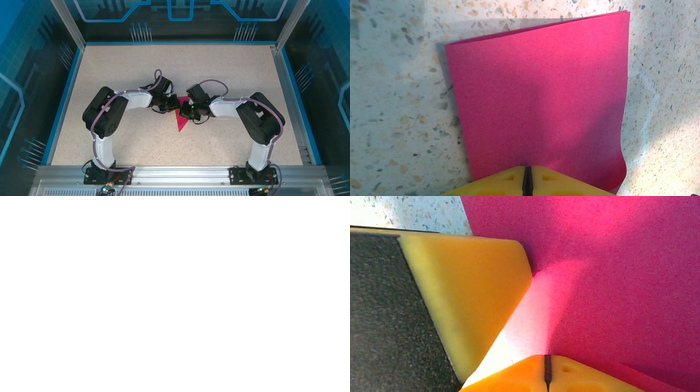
What's the planar correction from the current tool axis to the paper @ (649, 232)? A rough figure will do. Use a full sentence. Relative to where the gripper currently aims, the paper @ (649, 232) lies 2 cm to the right and 5 cm up.
